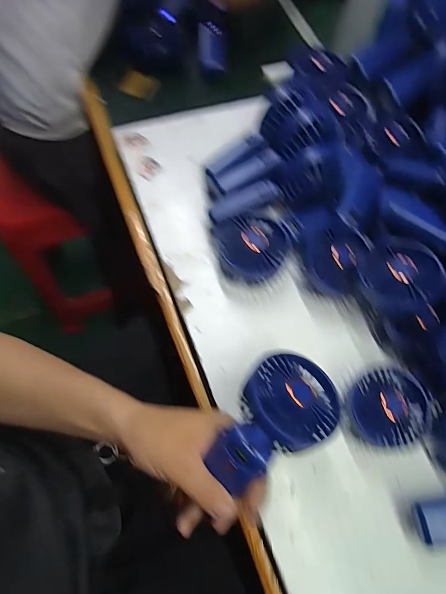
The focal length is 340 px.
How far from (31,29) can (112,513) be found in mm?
679

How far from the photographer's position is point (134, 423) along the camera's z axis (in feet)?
0.916

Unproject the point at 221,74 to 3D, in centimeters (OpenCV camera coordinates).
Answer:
(0.4, -35.5, 63.0)

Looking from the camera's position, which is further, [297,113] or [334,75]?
[334,75]

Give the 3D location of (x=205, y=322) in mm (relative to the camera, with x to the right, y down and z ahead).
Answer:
(-19, 36, 407)

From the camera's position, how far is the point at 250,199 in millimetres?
432

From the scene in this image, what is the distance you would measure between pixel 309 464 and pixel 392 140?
17.77 inches

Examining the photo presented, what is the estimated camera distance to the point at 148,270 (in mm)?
469

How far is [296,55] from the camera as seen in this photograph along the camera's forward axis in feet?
2.044

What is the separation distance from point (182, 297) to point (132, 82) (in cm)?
42.7

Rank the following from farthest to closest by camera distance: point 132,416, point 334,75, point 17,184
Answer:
1. point 17,184
2. point 334,75
3. point 132,416

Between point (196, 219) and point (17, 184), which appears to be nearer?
point (196, 219)

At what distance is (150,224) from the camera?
48.2cm

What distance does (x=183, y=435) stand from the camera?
0.265 m

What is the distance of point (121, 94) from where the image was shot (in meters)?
0.642

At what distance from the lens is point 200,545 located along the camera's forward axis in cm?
40.5

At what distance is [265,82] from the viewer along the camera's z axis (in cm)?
63.6

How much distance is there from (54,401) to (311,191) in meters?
0.370

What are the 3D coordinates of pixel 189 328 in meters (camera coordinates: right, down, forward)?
(-0.037, 0.042, 0.405)

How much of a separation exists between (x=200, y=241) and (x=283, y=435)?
291 mm

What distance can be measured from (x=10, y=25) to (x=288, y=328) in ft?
1.907

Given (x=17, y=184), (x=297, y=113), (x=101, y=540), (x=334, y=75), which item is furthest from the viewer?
(x=17, y=184)

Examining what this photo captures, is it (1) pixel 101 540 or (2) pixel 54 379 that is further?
(1) pixel 101 540
